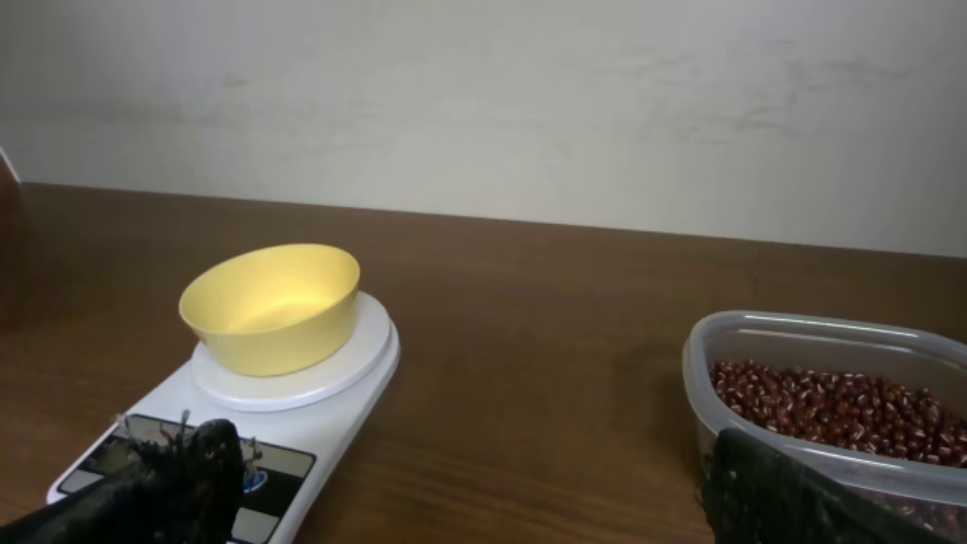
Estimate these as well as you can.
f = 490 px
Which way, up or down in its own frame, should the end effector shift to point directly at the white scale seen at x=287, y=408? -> down
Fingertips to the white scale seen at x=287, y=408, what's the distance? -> 257 mm
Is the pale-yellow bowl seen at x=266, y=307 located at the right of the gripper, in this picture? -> no
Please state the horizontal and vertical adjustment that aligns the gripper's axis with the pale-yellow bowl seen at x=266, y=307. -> left by 171 mm, then down by 116 mm
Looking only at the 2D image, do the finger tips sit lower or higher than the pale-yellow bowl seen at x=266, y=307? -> lower
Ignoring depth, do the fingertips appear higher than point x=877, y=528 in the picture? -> yes
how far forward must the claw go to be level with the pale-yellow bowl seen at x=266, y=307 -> 268 mm
